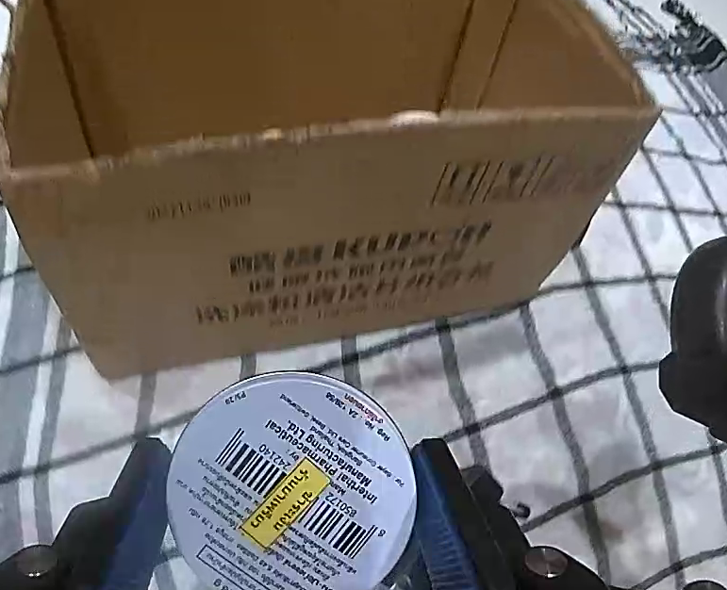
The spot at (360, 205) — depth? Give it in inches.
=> 7.4 inches
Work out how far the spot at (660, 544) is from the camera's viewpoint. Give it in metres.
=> 0.265 metres
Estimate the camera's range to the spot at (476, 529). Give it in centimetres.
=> 8.4 centimetres
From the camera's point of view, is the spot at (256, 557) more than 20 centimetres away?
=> no
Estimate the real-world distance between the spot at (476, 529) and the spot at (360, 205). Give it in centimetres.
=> 12.5 centimetres
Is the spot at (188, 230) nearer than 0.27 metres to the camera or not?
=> yes
